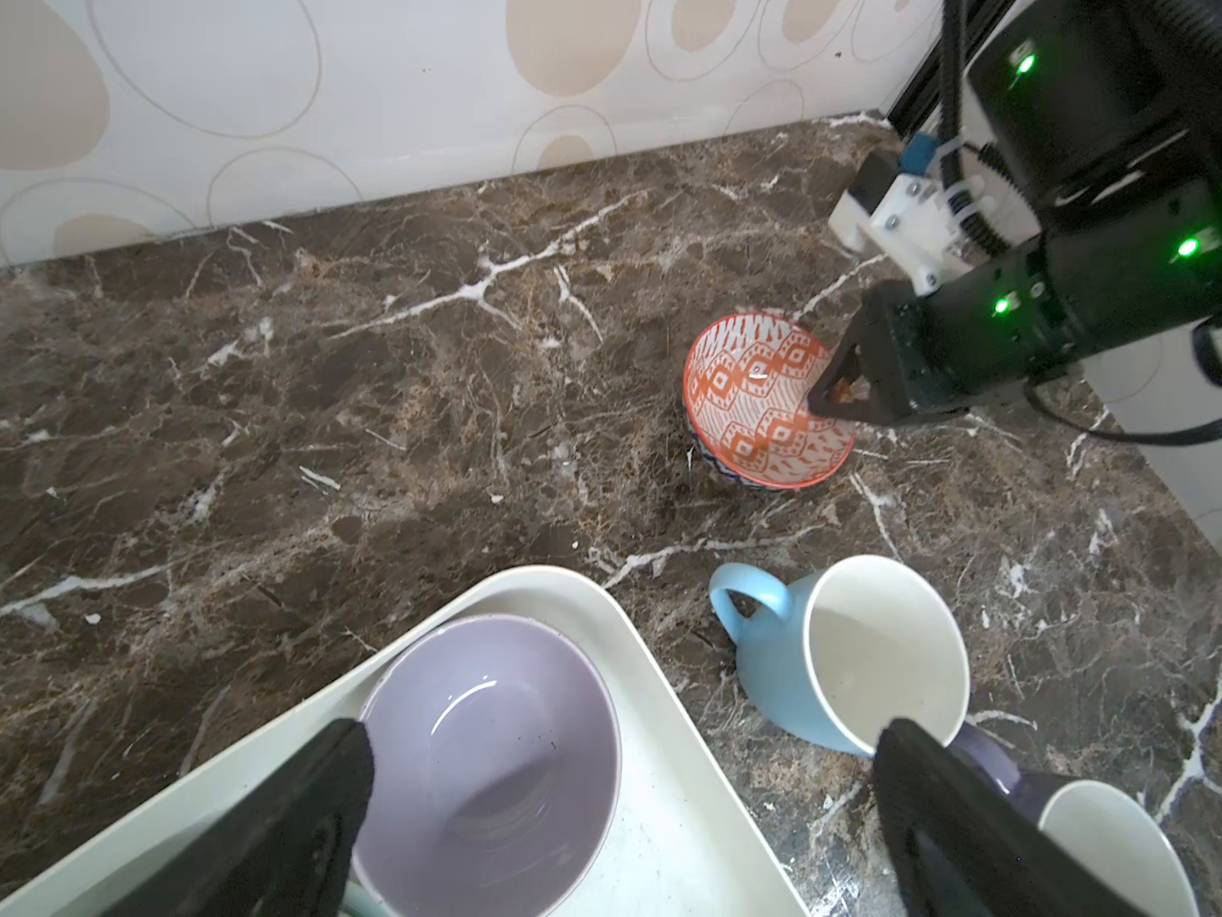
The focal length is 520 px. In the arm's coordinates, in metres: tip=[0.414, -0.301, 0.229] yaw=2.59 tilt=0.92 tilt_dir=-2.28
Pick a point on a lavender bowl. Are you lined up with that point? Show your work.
Lavender bowl: pixel (487, 711)
Going straight down, the gripper lands at: (542, 732)
Gap right in the image ≈ -0.028 m
Gap up in the image ≈ 0.009 m
Image right, in the arm's axes = (cos(yaw), sin(yaw)) = (cos(2.59), sin(2.59)) = (-0.852, 0.524)
Image up, in the arm's axes = (-sin(yaw), cos(yaw)) = (-0.524, -0.852)
Move = gap right · image right + gap up · image up = -0.028 · (-0.852, 0.524) + 0.009 · (-0.524, -0.852) = (0.019, -0.022) m
Goal = tip + move = (0.414, -0.301) + (0.019, -0.022) = (0.433, -0.323) m
Length of the move = √(0.019² + (-0.022)²) = 0.029 m
Lined up (within 0.02 m)? 0.029 ≥ 0.02, so no
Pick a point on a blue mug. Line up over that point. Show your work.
Blue mug: pixel (849, 644)
Going straight down, the gripper lands at: (542, 732)
Gap right in the image ≈ 0.176 m
Gap up in the image ≈ 0.040 m
Image right, in the arm's axes = (cos(yaw), sin(yaw)) = (cos(2.59), sin(2.59)) = (-0.852, 0.524)
Image up, in the arm's axes = (-sin(yaw), cos(yaw)) = (-0.524, -0.852)
Move = gap right · image right + gap up · image up = 0.176 · (-0.852, 0.524) + 0.040 · (-0.524, -0.852) = (-0.171, 0.058) m
Goal = tip + move = (0.414, -0.301) + (-0.171, 0.058) = (0.243, -0.243) m
Length of the move = √((-0.171)² + 0.058²) = 0.181 m
Lined up before moving (within 0.02 m)? 0.181 ≥ 0.02, so no
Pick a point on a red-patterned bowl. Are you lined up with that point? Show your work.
Red-patterned bowl: pixel (758, 361)
Going straight down, the gripper lands at: (542, 732)
Gap right in the image ≈ 0.139 m
Gap up in the image ≈ 0.219 m
Image right, in the arm's axes = (cos(yaw), sin(yaw)) = (cos(2.59), sin(2.59)) = (-0.852, 0.524)
Image up, in the arm's axes = (-sin(yaw), cos(yaw)) = (-0.524, -0.852)
Move = gap right · image right + gap up · image up = 0.139 · (-0.852, 0.524) + 0.219 · (-0.524, -0.852) = (-0.233, -0.114) m
Goal = tip + move = (0.414, -0.301) + (-0.233, -0.114) = (0.181, -0.415) m
Length of the move = √((-0.233)² + (-0.114)²) = 0.259 m
Lined up (within 0.02 m)? 0.259 ≥ 0.02, so no
